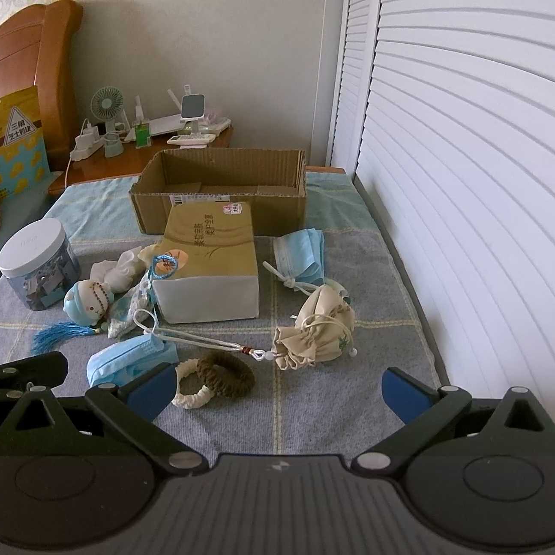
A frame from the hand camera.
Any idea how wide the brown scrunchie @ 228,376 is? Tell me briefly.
About 4.5 centimetres across.
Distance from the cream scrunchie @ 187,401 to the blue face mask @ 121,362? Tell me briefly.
Just about 6.3 centimetres.
